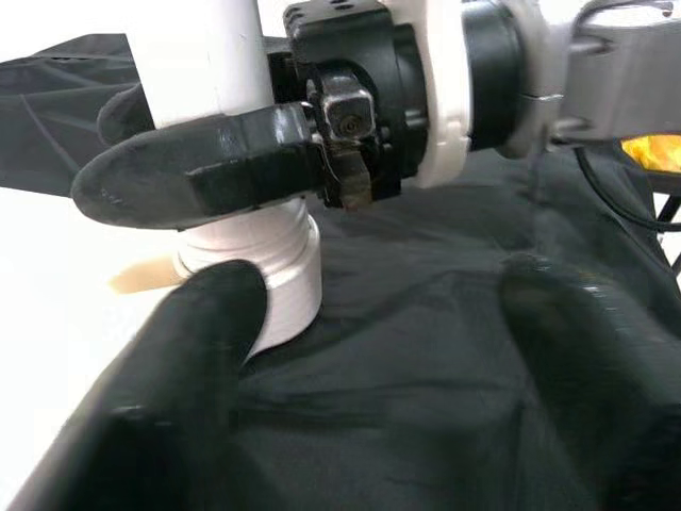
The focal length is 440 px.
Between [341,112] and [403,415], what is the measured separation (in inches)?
4.82

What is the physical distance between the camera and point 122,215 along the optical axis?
0.110 metres

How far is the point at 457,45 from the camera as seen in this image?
11.2 centimetres

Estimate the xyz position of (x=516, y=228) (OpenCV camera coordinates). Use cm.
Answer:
(10.8, -1.6, 27.1)

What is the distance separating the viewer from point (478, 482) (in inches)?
5.98

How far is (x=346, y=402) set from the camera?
0.178 meters

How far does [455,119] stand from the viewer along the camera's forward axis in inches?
4.59

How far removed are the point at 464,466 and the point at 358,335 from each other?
0.232 feet

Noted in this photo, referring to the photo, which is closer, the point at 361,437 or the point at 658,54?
the point at 658,54

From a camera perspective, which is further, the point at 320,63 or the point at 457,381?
the point at 457,381

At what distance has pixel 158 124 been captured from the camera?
116 mm

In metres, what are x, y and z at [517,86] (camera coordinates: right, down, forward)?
(0.049, -0.047, 0.122)

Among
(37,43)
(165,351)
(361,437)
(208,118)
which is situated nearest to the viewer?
(165,351)

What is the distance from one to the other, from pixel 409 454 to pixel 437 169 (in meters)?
0.105

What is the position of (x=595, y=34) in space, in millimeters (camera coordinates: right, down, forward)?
(68, -60, 117)

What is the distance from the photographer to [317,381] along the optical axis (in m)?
0.186

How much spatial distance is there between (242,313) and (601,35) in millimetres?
119

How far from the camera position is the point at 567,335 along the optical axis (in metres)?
0.073

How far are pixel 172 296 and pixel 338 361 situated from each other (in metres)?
0.126

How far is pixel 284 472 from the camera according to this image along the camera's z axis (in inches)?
6.25

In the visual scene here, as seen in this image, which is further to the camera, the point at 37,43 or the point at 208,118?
the point at 37,43

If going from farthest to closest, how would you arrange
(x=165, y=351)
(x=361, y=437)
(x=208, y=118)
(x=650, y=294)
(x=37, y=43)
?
(x=37, y=43)
(x=650, y=294)
(x=361, y=437)
(x=208, y=118)
(x=165, y=351)

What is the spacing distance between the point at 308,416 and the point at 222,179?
11.1cm
